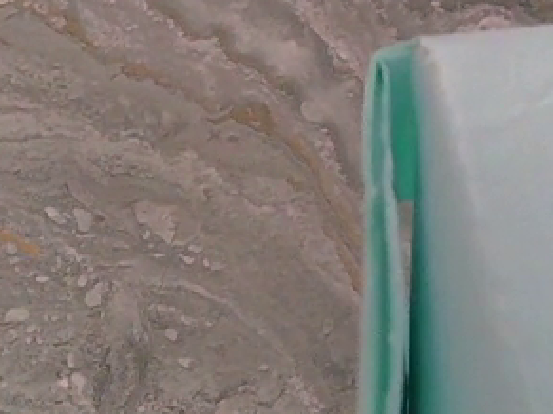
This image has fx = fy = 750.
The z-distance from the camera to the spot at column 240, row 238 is 180 millimetres.
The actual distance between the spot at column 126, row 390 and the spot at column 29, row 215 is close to 44 millimetres.
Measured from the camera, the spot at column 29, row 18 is 182 millimetres away.
